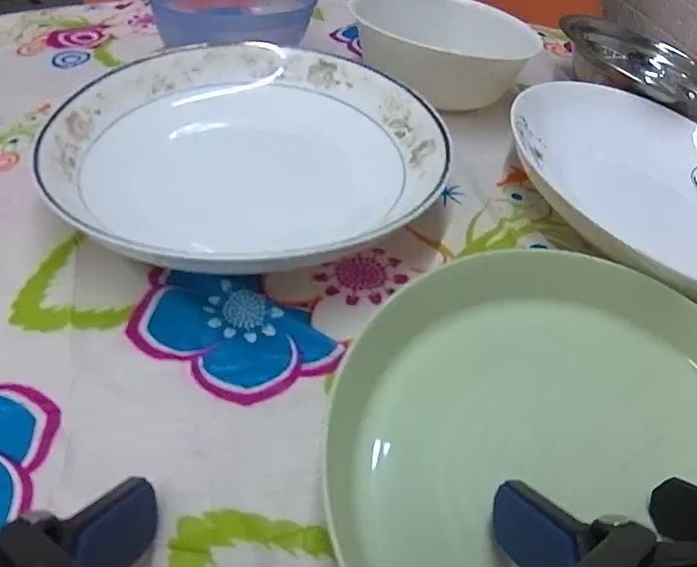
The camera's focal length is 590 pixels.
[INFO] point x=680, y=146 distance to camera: 31.8 centimeters
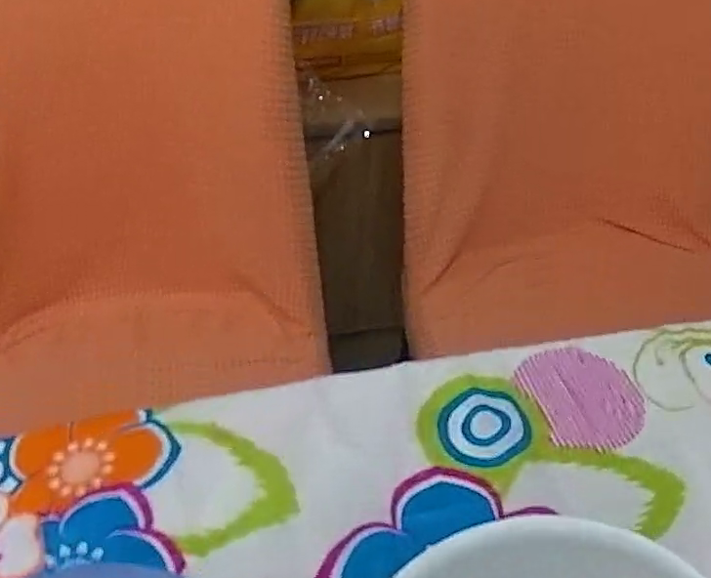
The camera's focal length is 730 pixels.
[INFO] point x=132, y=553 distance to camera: 23.5 centimeters
